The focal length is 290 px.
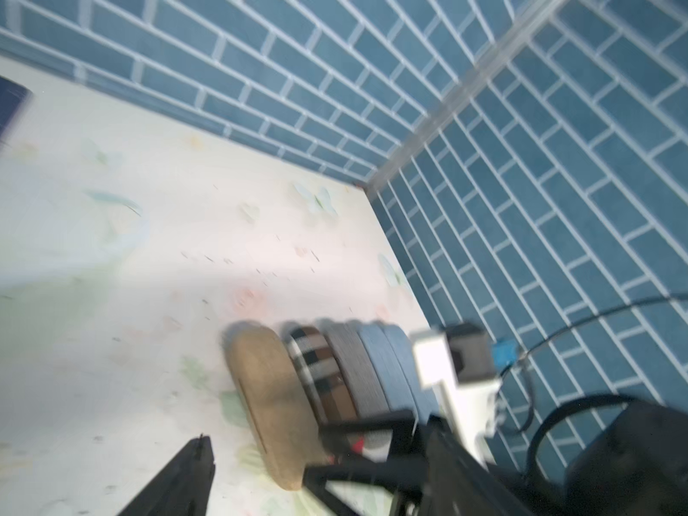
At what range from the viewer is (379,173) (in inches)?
32.16

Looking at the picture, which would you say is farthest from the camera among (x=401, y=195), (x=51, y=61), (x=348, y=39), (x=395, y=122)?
(x=401, y=195)

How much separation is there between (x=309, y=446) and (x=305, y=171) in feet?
1.670

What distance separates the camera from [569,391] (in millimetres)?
551

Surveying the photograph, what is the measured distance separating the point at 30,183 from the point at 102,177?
0.065 m

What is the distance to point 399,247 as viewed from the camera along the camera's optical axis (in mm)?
796

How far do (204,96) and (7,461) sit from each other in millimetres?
488

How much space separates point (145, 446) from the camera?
220mm

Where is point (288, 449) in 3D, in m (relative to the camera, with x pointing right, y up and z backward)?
(-0.055, -0.176, -0.269)

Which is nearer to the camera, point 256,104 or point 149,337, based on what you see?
point 149,337

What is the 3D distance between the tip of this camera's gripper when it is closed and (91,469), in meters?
0.228

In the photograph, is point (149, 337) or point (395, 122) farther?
point (395, 122)

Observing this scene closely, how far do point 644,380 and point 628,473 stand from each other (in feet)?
1.600

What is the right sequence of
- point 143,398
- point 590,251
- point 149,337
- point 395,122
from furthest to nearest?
point 395,122 > point 590,251 > point 149,337 > point 143,398

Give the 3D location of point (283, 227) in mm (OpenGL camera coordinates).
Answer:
(-106, 47, -491)

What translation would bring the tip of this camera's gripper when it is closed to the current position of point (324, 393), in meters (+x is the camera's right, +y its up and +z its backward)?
(-0.016, -0.092, -0.235)

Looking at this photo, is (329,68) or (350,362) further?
(329,68)

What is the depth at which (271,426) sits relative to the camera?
0.270 meters

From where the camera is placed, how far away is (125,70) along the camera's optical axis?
1.319 ft

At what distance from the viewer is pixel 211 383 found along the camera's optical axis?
282mm

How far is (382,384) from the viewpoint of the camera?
40.0cm

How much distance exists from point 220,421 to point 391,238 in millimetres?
629

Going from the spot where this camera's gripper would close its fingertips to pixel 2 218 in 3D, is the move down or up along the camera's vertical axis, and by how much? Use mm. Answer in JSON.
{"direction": "up", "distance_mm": 91}

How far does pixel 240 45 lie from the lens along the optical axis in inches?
17.52

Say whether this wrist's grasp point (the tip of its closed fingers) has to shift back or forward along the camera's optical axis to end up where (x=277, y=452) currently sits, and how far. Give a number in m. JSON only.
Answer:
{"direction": "forward", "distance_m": 0.173}

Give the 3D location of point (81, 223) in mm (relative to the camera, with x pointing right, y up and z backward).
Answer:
(-270, 33, -276)

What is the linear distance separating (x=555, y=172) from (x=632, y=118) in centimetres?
11.3
